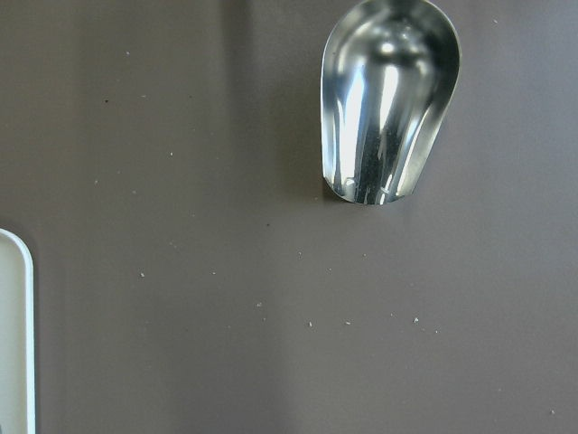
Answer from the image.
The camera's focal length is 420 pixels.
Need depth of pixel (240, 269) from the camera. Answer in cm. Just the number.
33.0
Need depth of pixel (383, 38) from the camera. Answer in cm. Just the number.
31.1
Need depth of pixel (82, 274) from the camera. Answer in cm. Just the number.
33.5
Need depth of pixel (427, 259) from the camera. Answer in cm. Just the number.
32.5
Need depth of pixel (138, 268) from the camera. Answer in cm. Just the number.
33.3
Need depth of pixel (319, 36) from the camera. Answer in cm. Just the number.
34.2
